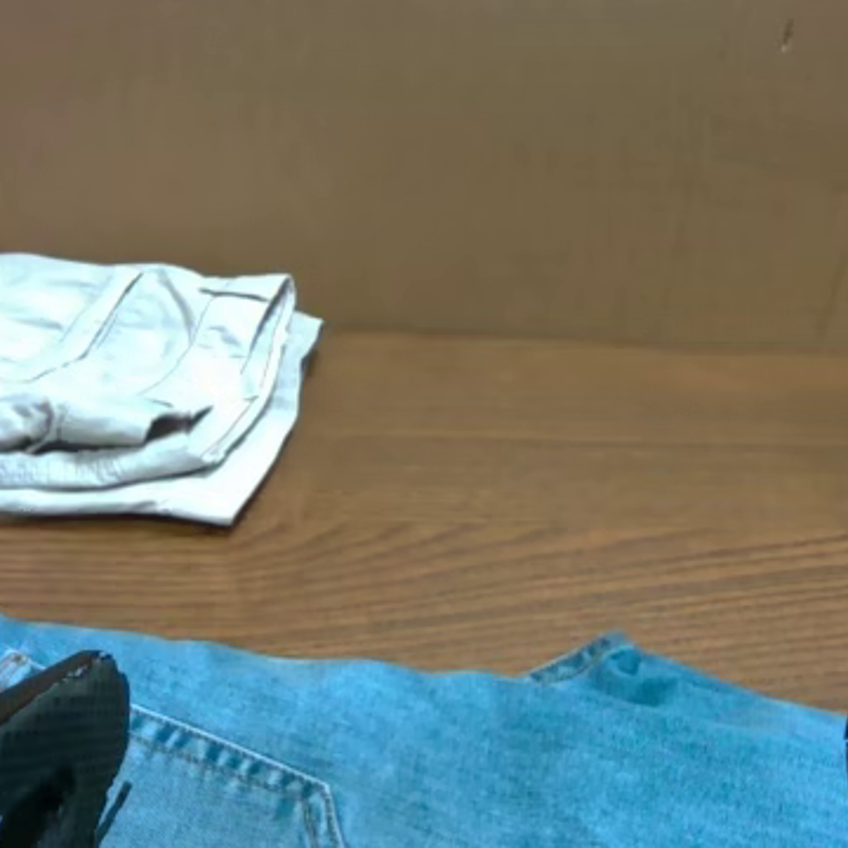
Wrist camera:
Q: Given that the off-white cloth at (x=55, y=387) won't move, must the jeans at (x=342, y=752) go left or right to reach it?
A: left
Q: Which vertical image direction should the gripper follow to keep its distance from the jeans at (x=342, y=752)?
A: up
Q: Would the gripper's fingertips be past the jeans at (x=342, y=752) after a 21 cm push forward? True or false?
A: true
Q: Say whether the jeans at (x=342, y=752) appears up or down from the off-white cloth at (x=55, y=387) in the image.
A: down
